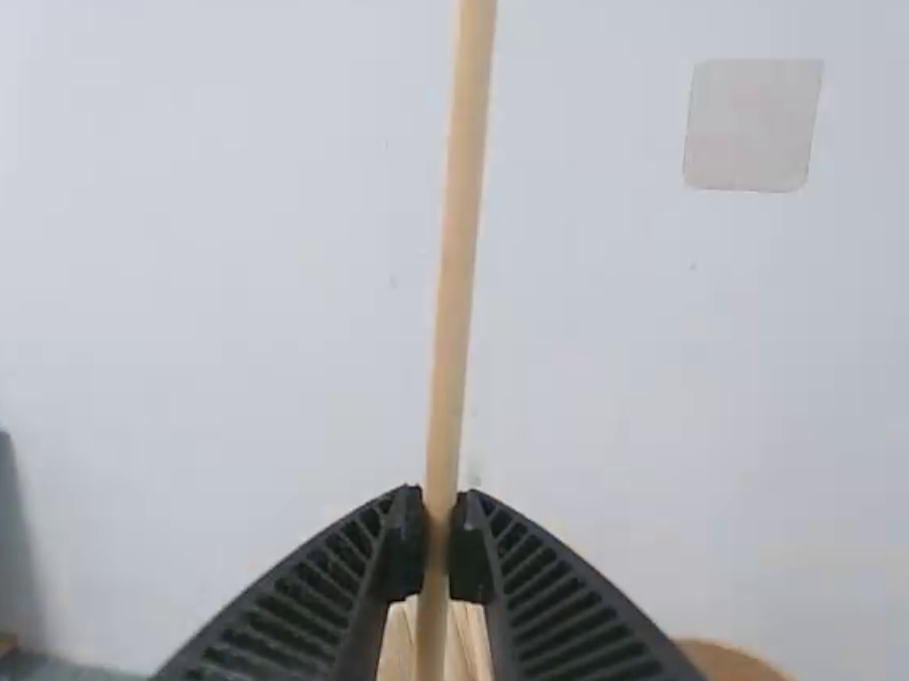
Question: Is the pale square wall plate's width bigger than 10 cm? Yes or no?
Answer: no

